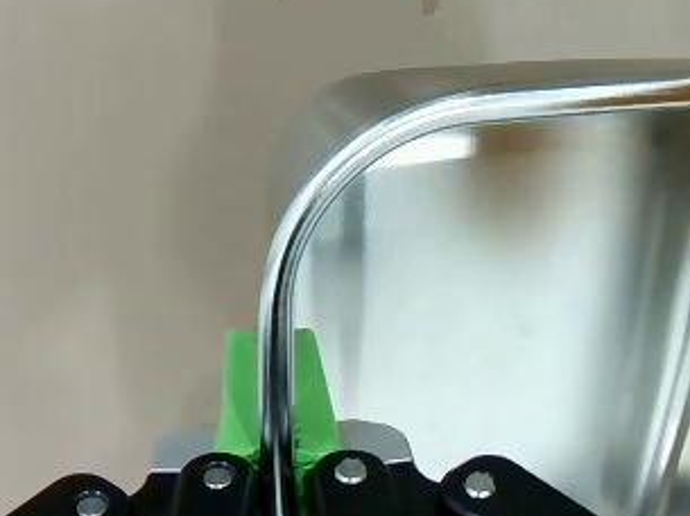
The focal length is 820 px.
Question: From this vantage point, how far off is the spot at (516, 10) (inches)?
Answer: 12 in

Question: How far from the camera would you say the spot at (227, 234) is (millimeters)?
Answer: 301 mm

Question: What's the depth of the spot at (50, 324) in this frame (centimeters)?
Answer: 30 cm

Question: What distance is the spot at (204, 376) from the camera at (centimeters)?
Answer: 32 cm

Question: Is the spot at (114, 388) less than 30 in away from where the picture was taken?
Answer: yes

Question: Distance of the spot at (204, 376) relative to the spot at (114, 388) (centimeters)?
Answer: 4 cm

